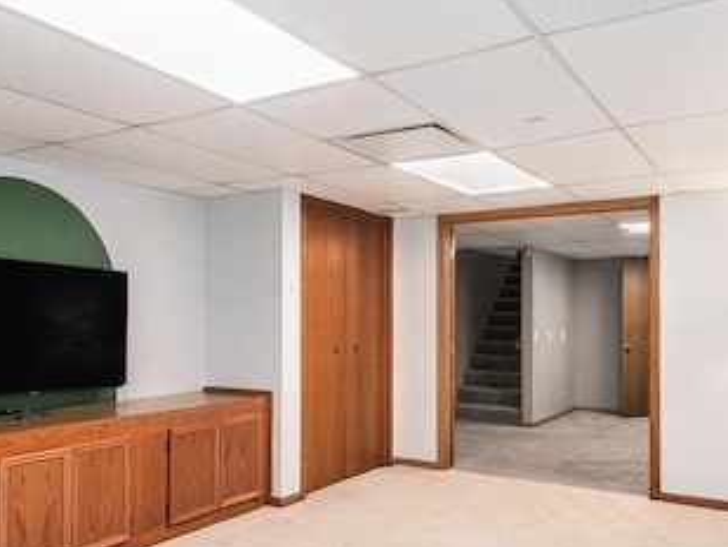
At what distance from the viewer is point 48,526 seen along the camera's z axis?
364cm

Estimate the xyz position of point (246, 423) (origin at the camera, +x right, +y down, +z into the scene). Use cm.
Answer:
(-84, 106, 507)

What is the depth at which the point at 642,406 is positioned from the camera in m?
10.1

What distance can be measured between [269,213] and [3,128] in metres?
2.12

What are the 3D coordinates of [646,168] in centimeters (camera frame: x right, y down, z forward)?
(173, -64, 464)

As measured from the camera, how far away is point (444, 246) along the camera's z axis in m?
6.63

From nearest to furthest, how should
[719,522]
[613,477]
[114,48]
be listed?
[114,48] < [719,522] < [613,477]

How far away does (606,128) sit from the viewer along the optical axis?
12.0ft

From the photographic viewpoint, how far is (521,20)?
7.82 ft

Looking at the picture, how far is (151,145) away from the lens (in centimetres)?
395

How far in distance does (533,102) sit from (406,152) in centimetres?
104

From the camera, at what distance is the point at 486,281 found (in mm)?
11289

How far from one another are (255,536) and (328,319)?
1.97 m

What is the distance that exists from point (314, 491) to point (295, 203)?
224 cm

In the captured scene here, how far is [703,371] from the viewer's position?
5.54m

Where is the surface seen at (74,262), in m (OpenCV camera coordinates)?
(-1.86, -0.06, 4.60)

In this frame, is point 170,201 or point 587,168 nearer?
point 587,168

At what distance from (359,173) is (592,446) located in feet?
15.1

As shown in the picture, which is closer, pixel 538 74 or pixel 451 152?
pixel 538 74

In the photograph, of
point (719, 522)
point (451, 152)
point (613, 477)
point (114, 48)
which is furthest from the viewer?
point (613, 477)

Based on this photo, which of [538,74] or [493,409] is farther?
[493,409]

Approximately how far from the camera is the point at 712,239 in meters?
5.55

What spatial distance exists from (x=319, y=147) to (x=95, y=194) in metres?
1.72
